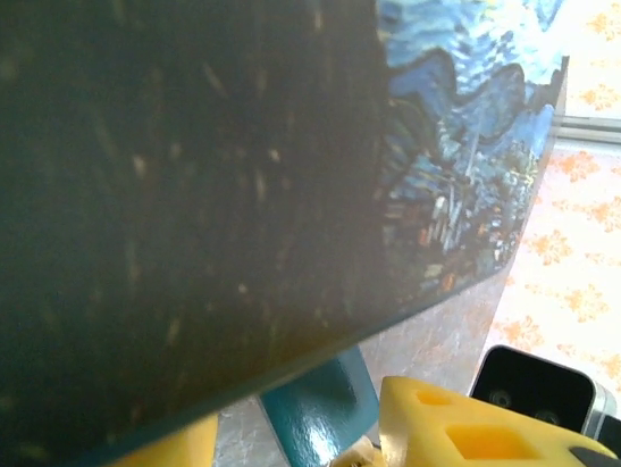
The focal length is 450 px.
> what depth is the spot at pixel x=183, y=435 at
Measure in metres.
Approximately 0.068 m
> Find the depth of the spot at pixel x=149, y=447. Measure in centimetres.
Approximately 6.2 cm
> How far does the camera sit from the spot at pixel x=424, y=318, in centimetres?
Approximately 34.2 cm
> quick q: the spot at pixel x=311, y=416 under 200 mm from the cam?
Yes
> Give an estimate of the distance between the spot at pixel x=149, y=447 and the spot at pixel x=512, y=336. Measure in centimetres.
Approximately 69.4 cm
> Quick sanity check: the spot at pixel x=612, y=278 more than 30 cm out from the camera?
Yes
